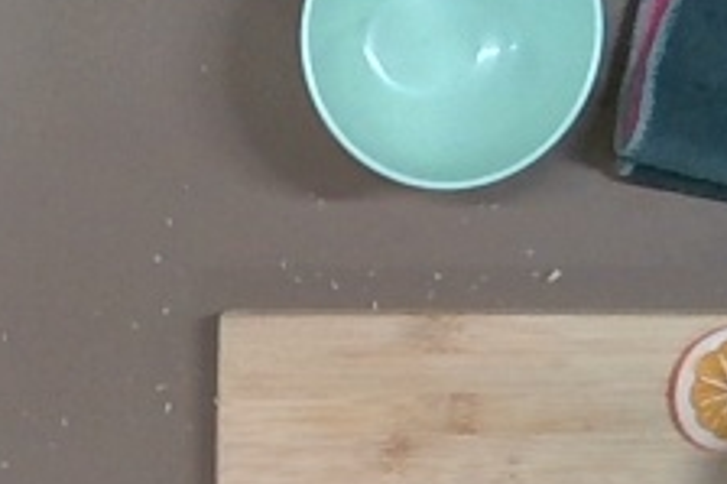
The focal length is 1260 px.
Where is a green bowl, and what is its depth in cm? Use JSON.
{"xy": [449, 11], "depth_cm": 52.8}
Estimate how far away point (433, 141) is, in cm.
52.9
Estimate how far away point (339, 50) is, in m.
0.524
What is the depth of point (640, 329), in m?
0.557
